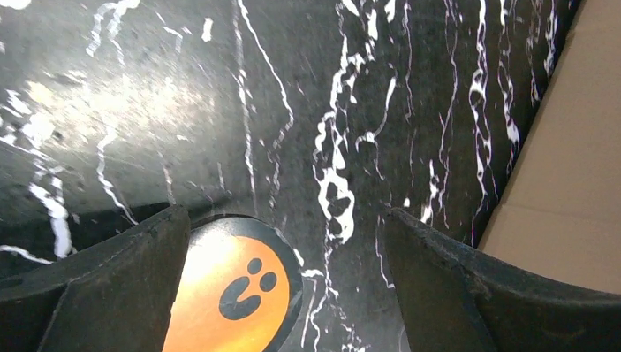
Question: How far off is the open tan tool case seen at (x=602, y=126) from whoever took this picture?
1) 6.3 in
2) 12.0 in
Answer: 2

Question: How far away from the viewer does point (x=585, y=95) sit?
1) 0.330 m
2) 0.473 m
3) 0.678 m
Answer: 1

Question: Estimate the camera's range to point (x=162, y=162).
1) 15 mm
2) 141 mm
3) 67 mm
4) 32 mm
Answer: 2

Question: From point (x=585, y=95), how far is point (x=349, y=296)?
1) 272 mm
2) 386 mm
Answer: 1

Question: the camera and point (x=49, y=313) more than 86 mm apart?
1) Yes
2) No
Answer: 2

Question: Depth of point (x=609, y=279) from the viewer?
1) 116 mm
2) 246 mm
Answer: 2

